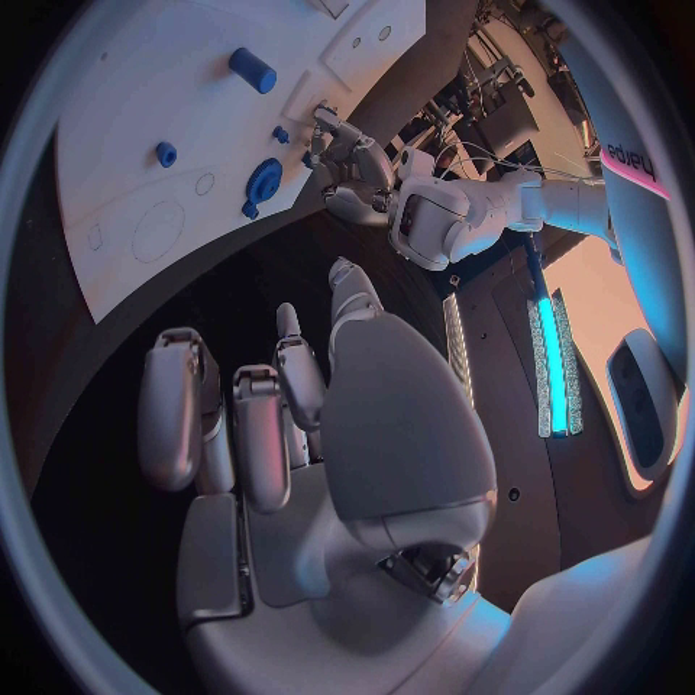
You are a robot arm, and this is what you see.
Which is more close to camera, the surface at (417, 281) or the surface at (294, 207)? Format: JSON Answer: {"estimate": "surface at (294, 207)"}
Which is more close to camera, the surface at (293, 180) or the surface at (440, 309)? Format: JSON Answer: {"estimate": "surface at (293, 180)"}
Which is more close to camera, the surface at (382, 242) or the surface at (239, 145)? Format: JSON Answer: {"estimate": "surface at (239, 145)"}
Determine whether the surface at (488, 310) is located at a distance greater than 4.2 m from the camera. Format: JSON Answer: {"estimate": false}
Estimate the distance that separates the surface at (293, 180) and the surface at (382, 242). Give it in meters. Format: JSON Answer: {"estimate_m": 1.6}
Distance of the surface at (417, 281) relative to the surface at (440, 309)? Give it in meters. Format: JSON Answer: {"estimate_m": 0.7}
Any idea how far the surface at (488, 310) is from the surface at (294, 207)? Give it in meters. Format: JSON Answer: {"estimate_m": 2.3}
